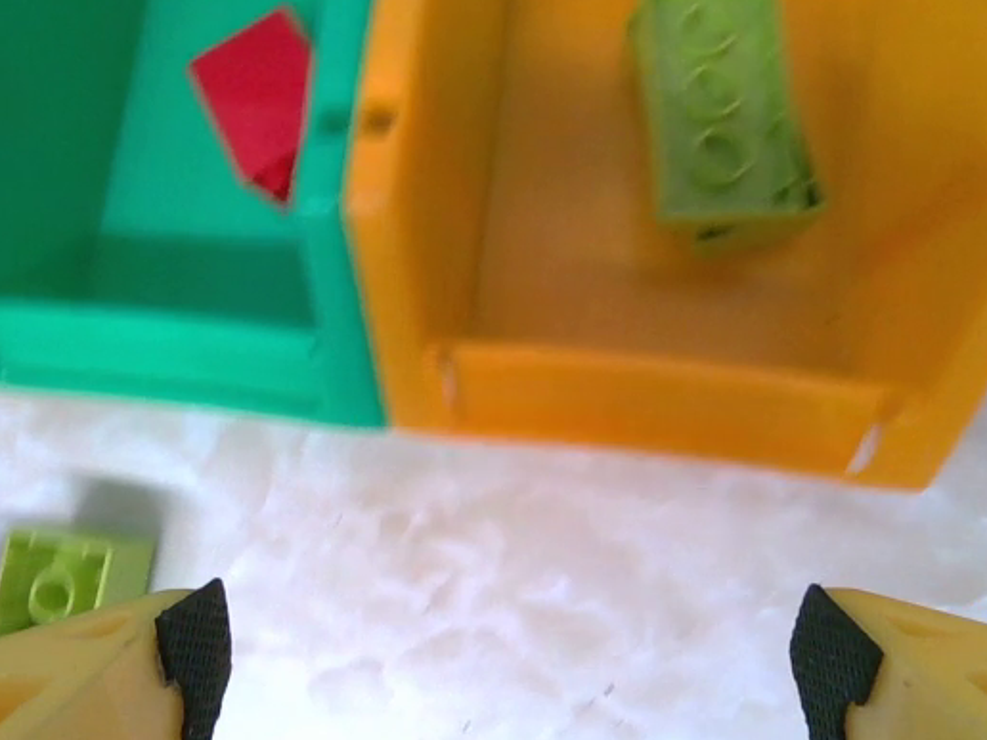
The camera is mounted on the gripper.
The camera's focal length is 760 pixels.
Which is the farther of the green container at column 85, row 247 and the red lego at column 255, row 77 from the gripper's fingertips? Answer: green container
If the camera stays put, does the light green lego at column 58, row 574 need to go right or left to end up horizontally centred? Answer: right
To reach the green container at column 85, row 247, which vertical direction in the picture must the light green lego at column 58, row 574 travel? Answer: up
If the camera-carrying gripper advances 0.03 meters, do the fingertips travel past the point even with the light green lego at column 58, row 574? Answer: no
